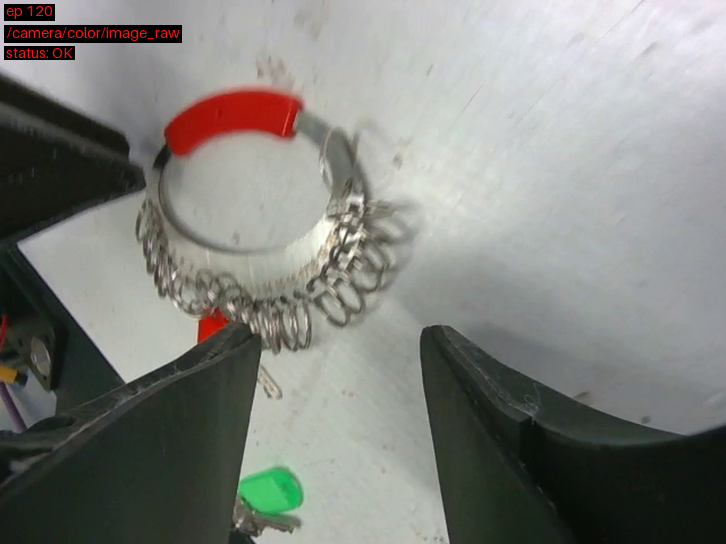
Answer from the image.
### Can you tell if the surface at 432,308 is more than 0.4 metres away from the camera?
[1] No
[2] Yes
[1]

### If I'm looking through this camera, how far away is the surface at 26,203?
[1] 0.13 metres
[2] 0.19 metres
[2]

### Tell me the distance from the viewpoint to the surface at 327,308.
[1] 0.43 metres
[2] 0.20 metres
[2]

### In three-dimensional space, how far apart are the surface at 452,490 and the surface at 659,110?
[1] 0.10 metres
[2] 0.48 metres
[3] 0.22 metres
[1]

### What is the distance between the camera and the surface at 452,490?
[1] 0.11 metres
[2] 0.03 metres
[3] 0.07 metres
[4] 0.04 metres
[1]

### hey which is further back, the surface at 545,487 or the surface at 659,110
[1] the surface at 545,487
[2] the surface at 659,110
[2]

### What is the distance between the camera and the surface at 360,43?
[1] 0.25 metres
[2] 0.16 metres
[2]

